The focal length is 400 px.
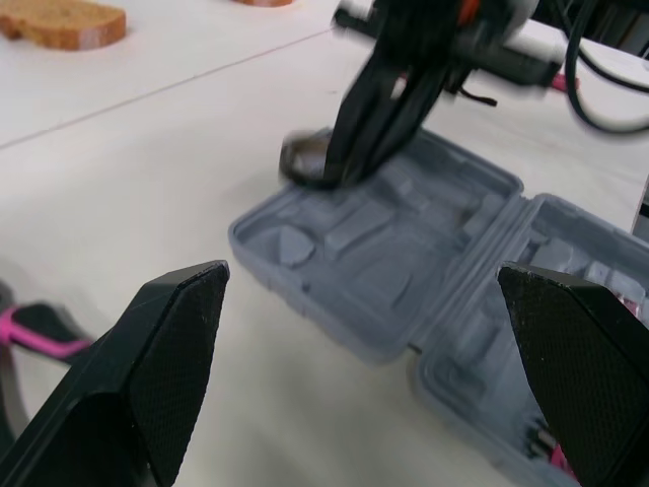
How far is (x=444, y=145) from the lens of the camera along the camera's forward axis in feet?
1.062

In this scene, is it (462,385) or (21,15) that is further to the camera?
(21,15)

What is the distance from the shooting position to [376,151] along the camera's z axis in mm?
181

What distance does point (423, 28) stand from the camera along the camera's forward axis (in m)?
0.163

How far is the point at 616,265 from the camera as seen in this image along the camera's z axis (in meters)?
0.269

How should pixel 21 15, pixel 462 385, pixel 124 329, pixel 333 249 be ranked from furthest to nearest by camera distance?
pixel 21 15, pixel 333 249, pixel 462 385, pixel 124 329

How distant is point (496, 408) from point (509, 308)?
120 millimetres

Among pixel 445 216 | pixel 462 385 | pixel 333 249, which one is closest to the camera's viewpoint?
pixel 462 385

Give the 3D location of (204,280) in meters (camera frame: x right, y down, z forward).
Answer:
(-0.025, 0.008, 0.084)

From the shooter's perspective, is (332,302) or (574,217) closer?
(332,302)

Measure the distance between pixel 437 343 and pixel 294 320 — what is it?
0.075 metres

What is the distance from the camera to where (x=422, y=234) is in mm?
264

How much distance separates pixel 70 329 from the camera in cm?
18.9

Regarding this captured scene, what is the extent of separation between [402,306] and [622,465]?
0.535 feet

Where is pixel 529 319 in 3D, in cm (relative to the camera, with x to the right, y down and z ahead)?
(4.5, 1.7, 8.8)

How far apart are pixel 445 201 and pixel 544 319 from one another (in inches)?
8.43

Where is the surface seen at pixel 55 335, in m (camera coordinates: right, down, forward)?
(-0.123, 0.043, 0.181)

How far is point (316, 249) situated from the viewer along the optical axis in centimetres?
24.1

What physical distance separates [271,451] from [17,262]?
6.82 inches

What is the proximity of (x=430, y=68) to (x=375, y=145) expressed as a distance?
0.131 ft

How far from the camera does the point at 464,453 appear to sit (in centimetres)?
18.1

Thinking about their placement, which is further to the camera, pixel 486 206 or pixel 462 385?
pixel 486 206

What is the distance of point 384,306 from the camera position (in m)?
0.223
